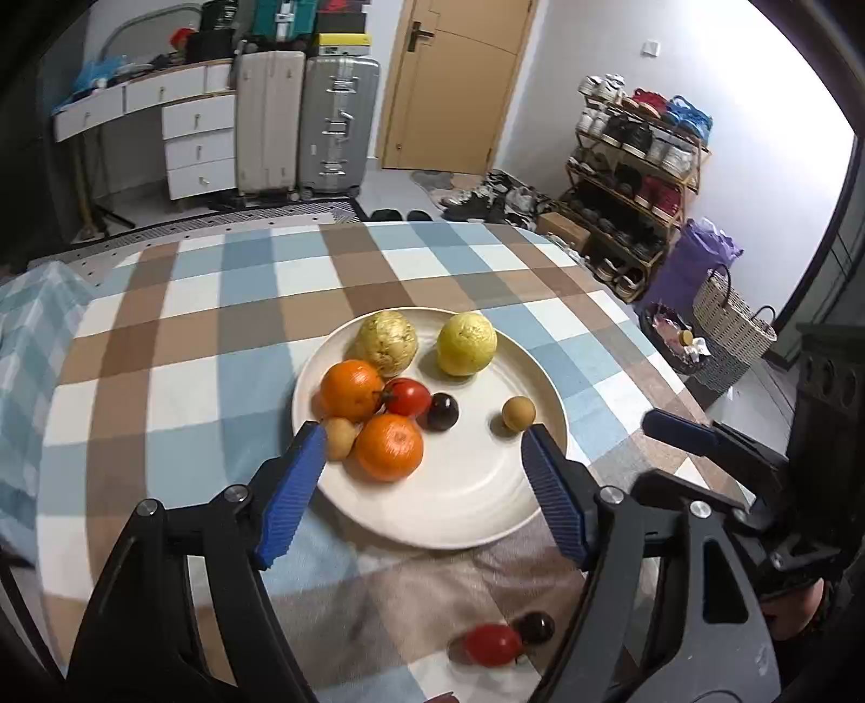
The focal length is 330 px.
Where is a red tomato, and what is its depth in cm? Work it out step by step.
Position in the image: (404, 396)
Edges: (383, 391), (430, 403)
Apparent size = √((430 − 383)² + (403 − 391)²) = 49 px
True size ≈ 3.2 cm
Depth = focal length × true size ÷ apparent size = 330 × 3.2 ÷ 49 = 21.6 cm
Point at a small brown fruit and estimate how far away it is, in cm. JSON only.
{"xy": [518, 413], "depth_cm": 23.4}
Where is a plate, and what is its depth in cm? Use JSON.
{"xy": [470, 494], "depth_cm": 20.4}
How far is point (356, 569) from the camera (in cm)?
15.7
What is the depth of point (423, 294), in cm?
35.4
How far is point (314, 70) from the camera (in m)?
1.035
